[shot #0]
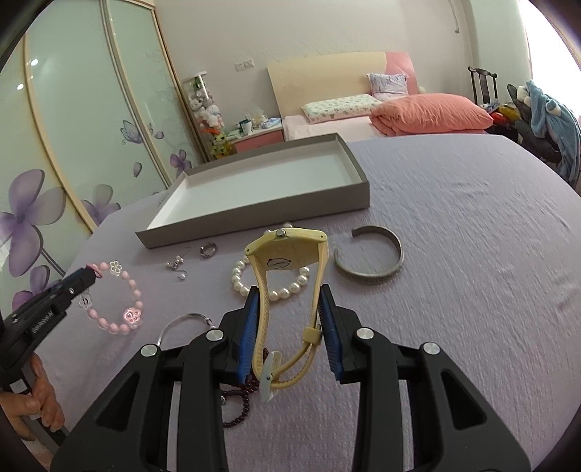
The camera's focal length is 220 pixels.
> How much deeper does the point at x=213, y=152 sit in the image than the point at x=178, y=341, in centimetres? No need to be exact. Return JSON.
{"estimate_cm": 178}
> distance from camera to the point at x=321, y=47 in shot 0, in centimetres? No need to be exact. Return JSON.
{"estimate_cm": 151}
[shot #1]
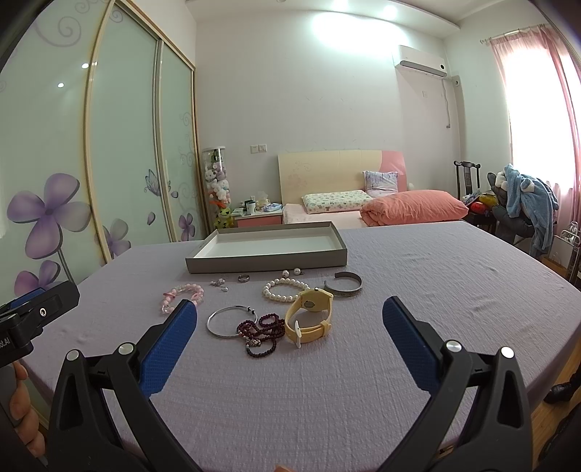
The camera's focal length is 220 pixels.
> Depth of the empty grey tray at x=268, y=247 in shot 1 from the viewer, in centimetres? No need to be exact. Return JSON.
{"estimate_cm": 53}
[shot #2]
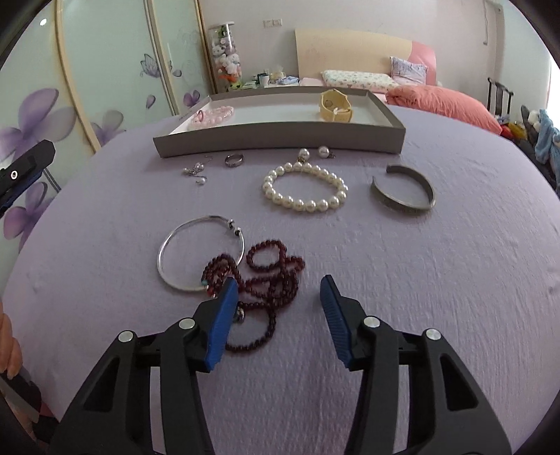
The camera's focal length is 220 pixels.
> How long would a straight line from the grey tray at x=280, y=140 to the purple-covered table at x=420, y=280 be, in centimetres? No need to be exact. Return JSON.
{"estimate_cm": 19}
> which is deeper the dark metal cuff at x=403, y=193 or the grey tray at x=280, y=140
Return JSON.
{"estimate": "grey tray"}
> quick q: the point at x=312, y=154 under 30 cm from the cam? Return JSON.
{"estimate": true}
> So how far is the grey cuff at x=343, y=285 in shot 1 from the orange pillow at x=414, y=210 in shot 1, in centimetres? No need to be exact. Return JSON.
{"estimate_cm": 113}
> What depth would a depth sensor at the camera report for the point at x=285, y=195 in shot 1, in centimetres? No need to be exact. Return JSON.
{"estimate_cm": 233}
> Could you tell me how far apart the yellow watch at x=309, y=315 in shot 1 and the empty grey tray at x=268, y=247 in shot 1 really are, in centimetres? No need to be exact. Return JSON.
{"estimate_cm": 27}
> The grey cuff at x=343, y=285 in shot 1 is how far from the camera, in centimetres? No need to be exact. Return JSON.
{"estimate_cm": 35}
